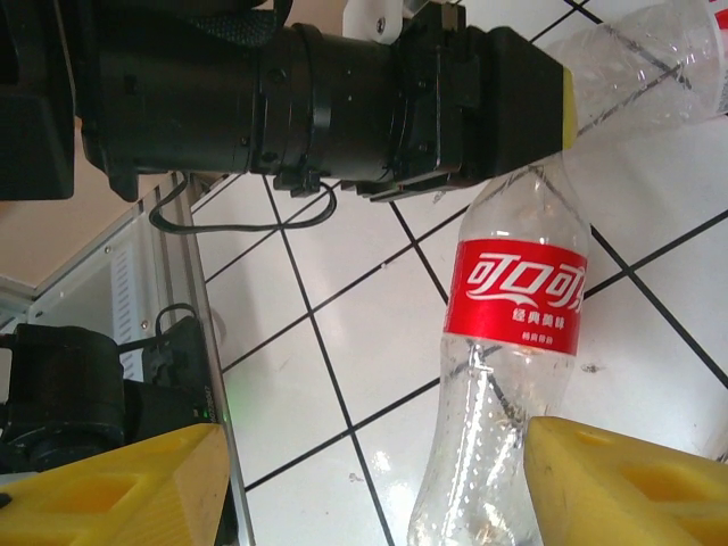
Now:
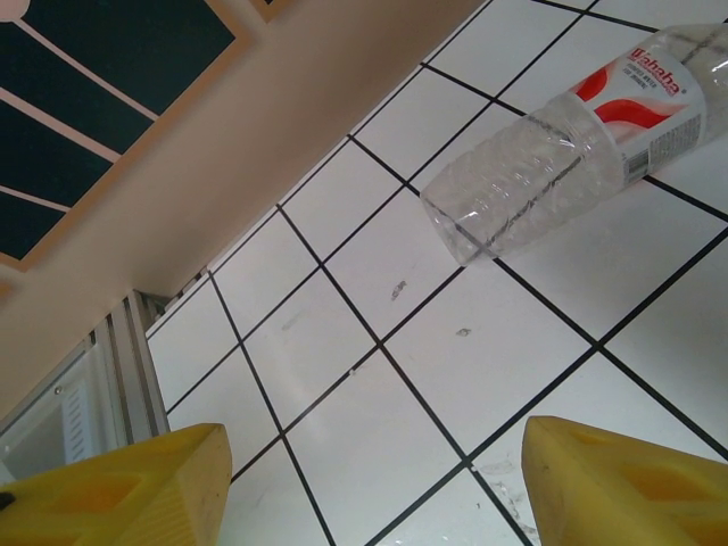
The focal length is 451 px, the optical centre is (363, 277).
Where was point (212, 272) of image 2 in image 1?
hidden
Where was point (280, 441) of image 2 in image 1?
[307, 319]
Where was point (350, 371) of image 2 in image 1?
[382, 264]
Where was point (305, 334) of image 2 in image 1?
[343, 226]
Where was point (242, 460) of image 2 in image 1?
[273, 328]
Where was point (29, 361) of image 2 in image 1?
[83, 219]
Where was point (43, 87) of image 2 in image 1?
out of view
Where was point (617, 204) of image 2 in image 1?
[683, 134]
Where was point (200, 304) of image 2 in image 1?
[244, 186]
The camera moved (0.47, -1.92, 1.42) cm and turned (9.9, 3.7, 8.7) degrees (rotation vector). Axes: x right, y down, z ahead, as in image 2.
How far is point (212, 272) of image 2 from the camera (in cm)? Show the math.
In image 1: hidden, so can't triangulate
Depth ≈ 46.5 cm
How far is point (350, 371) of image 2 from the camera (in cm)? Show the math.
In image 1: (382, 264)
Lens distortion: small
Without the rotation = (382, 264) rotated by (-9.9, -3.7, -8.7) degrees = (357, 342)
Shift in y = 342 - 371 = -29 px
Pixels from centre = 342 - 277 = 65 px
Depth = (focal length * move down - pixels from centre * move ahead) / shift = (451 * (-1.92) - 65 * 1.42) / (-29) = (-865.92 - 92.3) / (-29) = -958.22 / (-29) = 33.0 cm
